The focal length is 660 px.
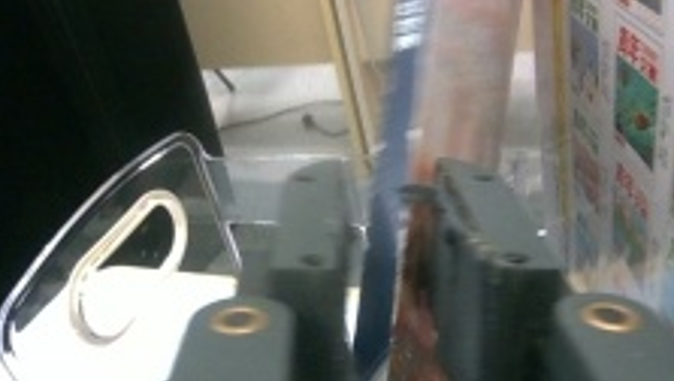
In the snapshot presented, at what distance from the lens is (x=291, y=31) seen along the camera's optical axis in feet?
5.431

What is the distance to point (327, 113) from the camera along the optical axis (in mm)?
2126

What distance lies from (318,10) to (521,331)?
1582 millimetres

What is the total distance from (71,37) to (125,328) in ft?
3.553

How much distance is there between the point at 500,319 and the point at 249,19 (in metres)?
1.682

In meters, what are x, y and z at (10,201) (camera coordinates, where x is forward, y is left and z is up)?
(1.398, 0.701, -0.022)

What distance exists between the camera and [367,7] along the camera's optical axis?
154.4 centimetres

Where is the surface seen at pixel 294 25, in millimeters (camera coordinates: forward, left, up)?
(1644, 107, 416)

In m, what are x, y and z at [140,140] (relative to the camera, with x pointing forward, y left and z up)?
(1.524, 0.458, 0.117)

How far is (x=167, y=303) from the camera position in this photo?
0.441 metres

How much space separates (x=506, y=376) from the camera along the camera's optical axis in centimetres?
7.9

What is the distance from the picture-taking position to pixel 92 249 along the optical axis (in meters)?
0.269

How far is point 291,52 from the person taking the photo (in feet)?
5.561

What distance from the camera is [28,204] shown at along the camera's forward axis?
1443mm

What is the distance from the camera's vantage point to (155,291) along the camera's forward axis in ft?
1.490
